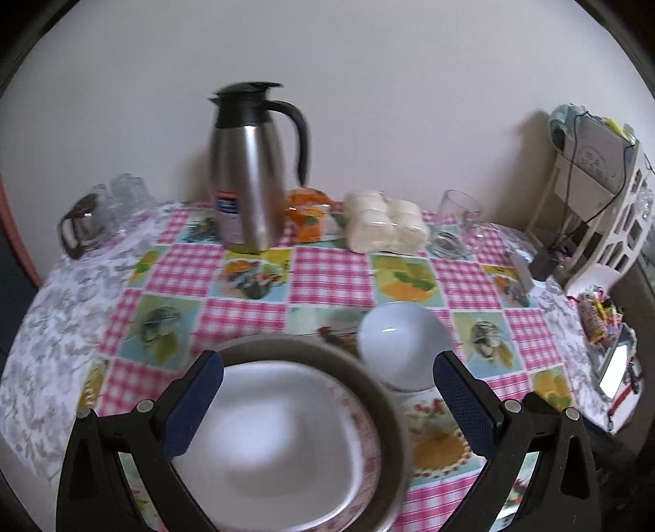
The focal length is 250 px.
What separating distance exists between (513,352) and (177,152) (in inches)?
30.11

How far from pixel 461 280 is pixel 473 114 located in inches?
14.07

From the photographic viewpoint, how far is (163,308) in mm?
307

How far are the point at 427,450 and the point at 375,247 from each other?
303 millimetres

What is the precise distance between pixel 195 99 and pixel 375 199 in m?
0.428

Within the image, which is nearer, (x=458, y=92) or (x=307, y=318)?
(x=307, y=318)

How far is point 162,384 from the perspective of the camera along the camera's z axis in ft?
0.754

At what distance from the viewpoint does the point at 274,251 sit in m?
0.411

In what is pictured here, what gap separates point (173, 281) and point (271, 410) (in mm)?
266

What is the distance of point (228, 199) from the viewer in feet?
1.069

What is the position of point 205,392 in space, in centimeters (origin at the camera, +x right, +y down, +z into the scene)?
(-4.9, 5.0, 8.4)

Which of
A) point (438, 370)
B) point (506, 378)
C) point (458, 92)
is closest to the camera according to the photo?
point (438, 370)

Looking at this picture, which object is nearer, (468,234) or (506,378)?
(506,378)

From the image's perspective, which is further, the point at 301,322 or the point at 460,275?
the point at 460,275

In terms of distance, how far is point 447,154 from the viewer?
464 millimetres

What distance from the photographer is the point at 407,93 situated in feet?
1.272

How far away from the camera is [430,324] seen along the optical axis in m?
0.270

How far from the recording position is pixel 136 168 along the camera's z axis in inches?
18.56

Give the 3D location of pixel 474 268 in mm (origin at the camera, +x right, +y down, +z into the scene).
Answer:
(285, 0, 428)

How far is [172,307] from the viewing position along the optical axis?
0.310 meters

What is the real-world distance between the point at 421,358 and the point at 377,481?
0.156 metres

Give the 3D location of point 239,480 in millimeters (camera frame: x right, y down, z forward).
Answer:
(-80, 191, 154)

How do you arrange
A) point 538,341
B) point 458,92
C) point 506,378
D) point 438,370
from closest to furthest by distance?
point 438,370
point 506,378
point 538,341
point 458,92
